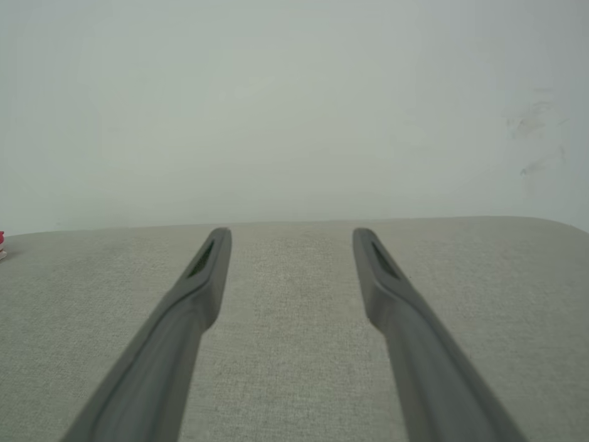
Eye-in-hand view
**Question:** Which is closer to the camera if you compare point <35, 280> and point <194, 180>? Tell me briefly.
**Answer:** Point <35, 280>, I think.

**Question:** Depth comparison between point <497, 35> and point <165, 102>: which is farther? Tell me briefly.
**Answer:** Point <165, 102>, by depth.

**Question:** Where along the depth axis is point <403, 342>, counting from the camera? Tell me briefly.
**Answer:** Depth: 70 millimetres.

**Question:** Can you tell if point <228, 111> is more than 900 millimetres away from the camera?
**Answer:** No

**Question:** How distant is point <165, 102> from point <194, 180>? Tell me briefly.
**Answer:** Roughly 175 millimetres in a straight line.

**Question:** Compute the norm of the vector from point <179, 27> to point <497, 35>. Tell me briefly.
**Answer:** 579 millimetres

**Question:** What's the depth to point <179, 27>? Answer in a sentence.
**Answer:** It's roughly 571 millimetres from the lens.

